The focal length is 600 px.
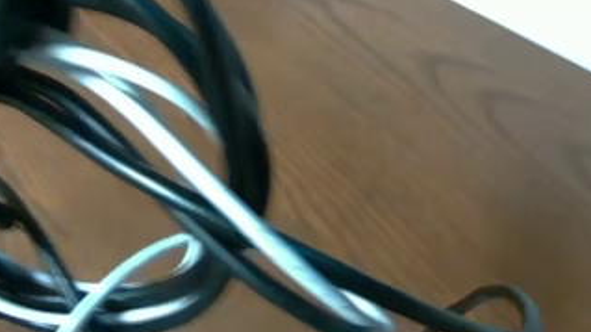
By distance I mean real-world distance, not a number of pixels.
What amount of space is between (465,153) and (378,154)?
0.289 feet

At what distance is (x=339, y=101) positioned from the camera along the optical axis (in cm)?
68.9

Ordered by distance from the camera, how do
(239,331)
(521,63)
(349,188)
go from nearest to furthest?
(239,331) < (349,188) < (521,63)

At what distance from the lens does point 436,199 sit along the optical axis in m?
0.580

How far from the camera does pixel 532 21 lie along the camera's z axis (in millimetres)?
682

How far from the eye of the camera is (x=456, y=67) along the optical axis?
2.273 ft

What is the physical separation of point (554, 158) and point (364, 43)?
10.76 inches

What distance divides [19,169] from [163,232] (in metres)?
0.219

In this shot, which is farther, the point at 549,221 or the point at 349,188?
the point at 349,188

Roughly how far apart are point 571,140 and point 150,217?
0.434 metres

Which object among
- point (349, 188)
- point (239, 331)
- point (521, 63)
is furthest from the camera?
point (521, 63)

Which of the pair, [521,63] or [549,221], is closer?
[549,221]

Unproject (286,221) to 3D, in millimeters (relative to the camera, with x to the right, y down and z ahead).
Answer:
(-9, 56, 593)

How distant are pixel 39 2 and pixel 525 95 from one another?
0.611 meters

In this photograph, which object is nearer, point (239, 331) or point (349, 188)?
point (239, 331)

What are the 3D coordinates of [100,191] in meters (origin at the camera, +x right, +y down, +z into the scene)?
(-0.212, 0.029, 0.662)

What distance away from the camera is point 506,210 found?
0.557 meters

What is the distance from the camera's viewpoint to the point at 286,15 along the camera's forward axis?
31.90 inches

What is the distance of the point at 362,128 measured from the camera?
2.152ft

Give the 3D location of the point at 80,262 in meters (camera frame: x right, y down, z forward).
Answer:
(-0.216, 0.098, 0.604)

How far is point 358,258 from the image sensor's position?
1.805 feet

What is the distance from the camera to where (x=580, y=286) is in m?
0.495

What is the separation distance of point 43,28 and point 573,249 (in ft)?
1.669
